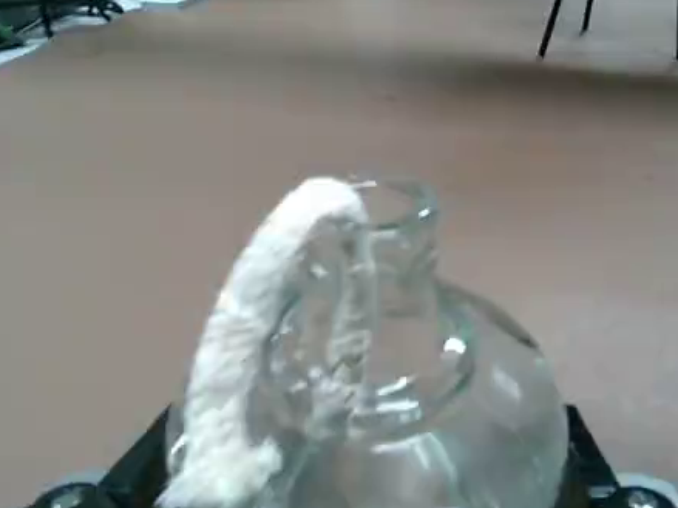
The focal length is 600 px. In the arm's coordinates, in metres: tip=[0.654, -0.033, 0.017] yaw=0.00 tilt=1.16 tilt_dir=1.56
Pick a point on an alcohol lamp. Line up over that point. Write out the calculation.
Alcohol lamp: pixel (374, 426)
Going straight down, the gripper lands at: (379, 453)
Error right in the image ≈ 0.002 m
Error up in the image ≈ -0.034 m, ignoring height (the point only appears above the landing spot because of the viewpoint)
Image right, in the arm's axes = (cos(yaw), sin(yaw)) = (cos(0.00), sin(0.00)) = (1.000, 0.000)
Image up, in the arm's axes = (-sin(yaw), cos(yaw)) = (0.000, 1.000)
Move = error right × image right + error up × image up = 0.002 × (1.000, 0.000) + (-0.034) × (0.000, 1.000) = (0.002, -0.034) m
Target = tip + move = (0.654, -0.033) + (0.002, -0.034) = (0.656, -0.067) m
Length of the move = √(0.002² + (-0.034)²) = 0.034 m
Lined up before moving (within 0.02 m)? 0.034 ≥ 0.02, so no
